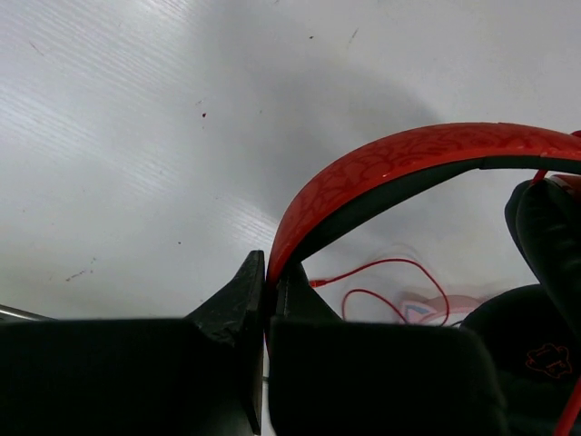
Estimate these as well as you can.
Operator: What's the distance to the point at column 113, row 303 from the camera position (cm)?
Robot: Around 37.0 centimetres
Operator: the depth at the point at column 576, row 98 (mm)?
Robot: Around 352 millimetres
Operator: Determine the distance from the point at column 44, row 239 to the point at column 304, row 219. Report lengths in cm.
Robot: Around 31.5 centimetres
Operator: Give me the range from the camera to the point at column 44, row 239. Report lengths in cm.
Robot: Around 32.1 centimetres
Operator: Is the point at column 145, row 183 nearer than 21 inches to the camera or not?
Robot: Yes
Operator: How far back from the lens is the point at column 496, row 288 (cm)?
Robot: Around 47.1 centimetres
